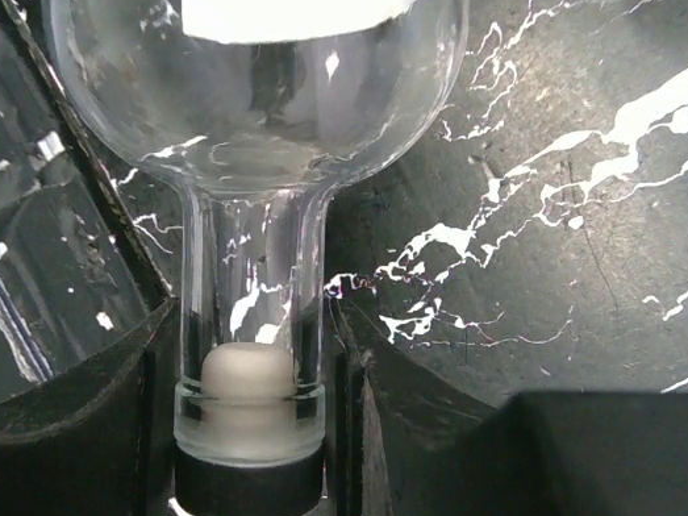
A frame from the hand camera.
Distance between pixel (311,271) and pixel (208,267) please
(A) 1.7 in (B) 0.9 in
(B)
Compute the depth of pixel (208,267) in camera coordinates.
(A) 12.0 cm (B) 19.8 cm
(A)
